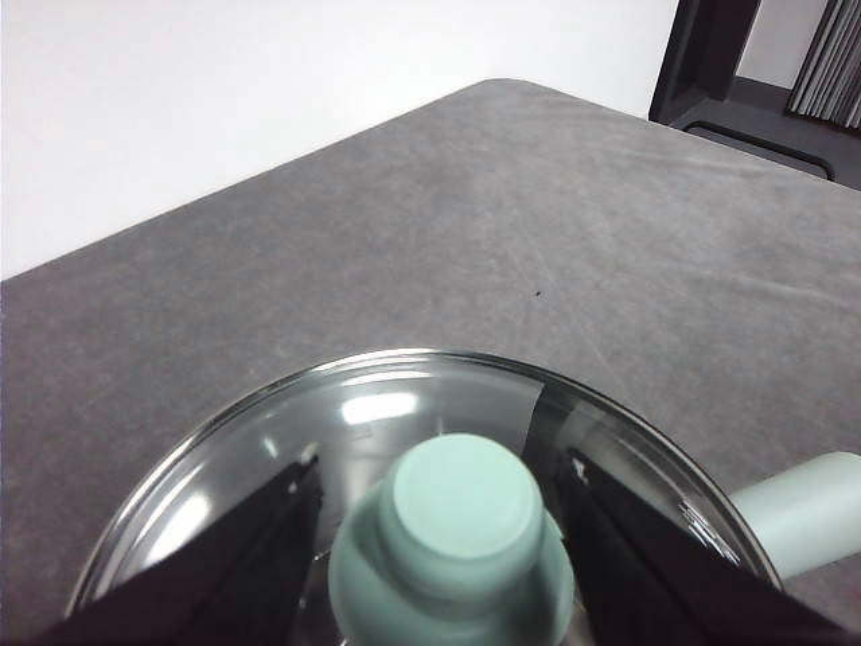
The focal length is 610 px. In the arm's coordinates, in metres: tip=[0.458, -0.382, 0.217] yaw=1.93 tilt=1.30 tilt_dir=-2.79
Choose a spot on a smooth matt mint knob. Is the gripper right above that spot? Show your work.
Smooth matt mint knob: at (456, 537)
Where the gripper would land: (445, 470)
Gap right in the picture ≈ 0.002 m
Gap up in the picture ≈ -0.021 m
Picture right, in the arm's axes = (cos(yaw), sin(yaw)) = (cos(1.93), sin(1.93)) = (-0.352, 0.936)
Picture up, in the arm's axes = (-sin(yaw), cos(yaw)) = (-0.936, -0.352)
Move = gap right · picture right + gap up · picture up = 0.002 · (-0.352, 0.936) + (-0.021) · (-0.936, -0.352) = (0.019, 0.009) m
Target = tip + move = (0.458, -0.382) + (0.019, 0.009) = (0.477, -0.373) m
Length of the move = √(0.019² + 0.009²) = 0.021 m
Lined up (within 0.02 m)? 0.021 ≥ 0.02, so no
